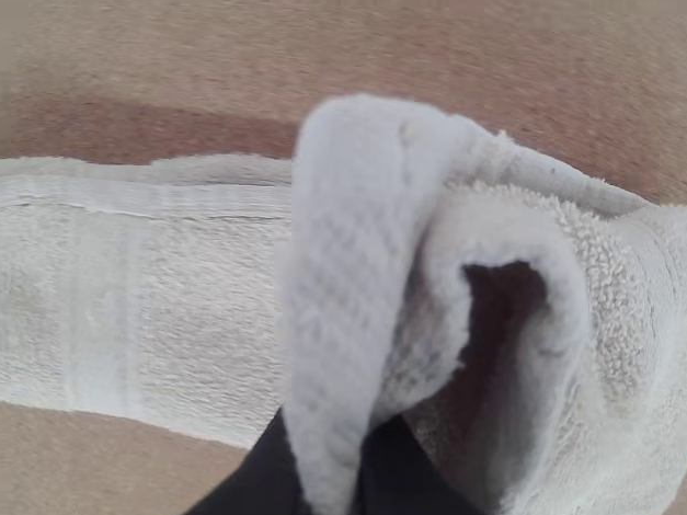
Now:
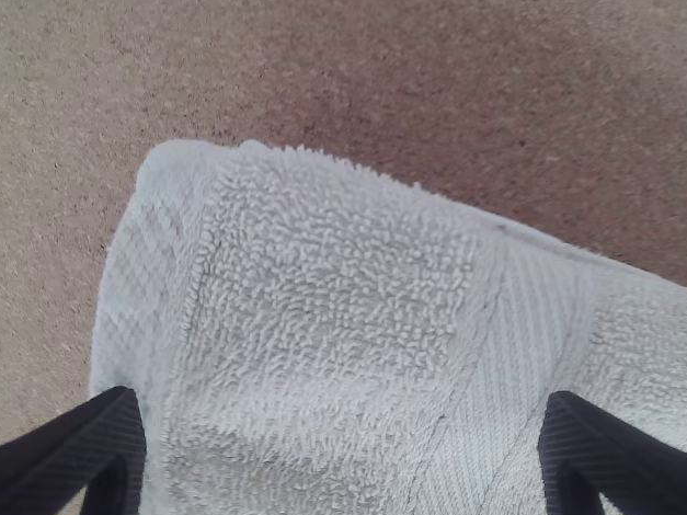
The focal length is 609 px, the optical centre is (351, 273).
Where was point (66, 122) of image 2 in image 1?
out of view
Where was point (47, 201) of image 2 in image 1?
out of view
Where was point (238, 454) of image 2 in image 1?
out of view
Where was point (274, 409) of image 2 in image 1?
out of view
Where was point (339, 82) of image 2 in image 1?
out of view
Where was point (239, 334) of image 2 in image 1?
out of view
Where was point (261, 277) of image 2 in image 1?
out of view
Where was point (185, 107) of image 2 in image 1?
out of view
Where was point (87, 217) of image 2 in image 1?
out of view
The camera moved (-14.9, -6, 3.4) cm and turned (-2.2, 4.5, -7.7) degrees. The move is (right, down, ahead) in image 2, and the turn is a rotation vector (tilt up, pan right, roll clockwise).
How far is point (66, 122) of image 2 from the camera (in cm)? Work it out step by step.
Same point in image 1: out of view, so can't triangulate
Depth by eye ≈ 13.0 cm
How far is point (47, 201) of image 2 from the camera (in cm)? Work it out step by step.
Same point in image 1: out of view, so can't triangulate
Depth by eye ≈ 13.4 cm
